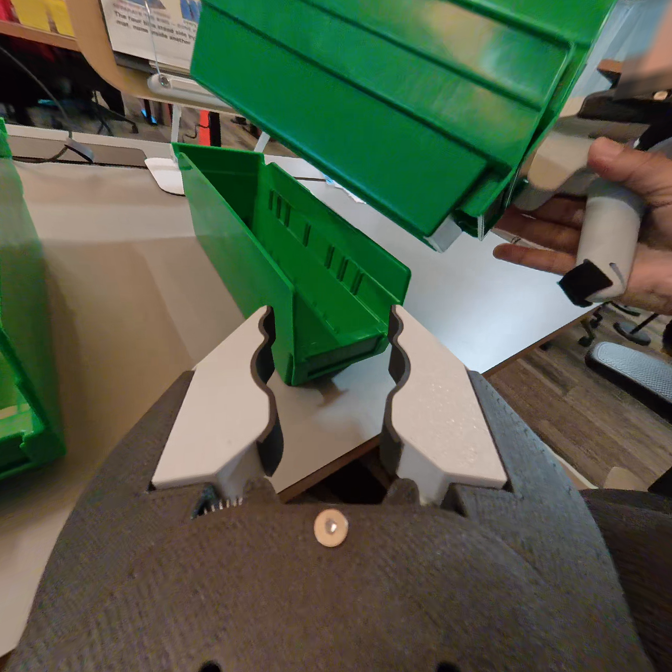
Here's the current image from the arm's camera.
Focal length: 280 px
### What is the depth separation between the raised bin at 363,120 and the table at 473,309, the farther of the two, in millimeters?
Approx. 226 mm.

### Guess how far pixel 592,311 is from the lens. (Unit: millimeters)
Approx. 526 mm.

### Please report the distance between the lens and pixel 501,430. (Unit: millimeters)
Approx. 73 mm.

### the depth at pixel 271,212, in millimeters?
Approx. 356 mm.

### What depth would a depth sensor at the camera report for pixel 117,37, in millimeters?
Approx. 316 mm.

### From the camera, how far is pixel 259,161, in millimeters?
Approx. 357 mm.

